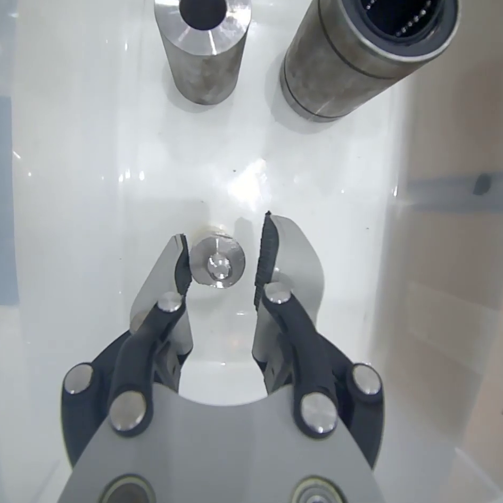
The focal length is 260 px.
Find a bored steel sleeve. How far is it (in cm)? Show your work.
Pixel: (202, 34)
Edge pixels: (161, 35), (247, 35)
Apparent size = 247 − 161 = 86 px
Actual size ≈ 3.3 cm
Depth = focal length × actual size ÷ apparent size = 260 × 3.3 ÷ 86 = 10.0 cm
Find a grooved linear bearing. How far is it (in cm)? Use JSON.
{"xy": [366, 41], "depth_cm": 8.0}
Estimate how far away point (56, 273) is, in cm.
15.4
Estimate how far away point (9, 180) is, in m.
0.145
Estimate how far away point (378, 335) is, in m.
0.168
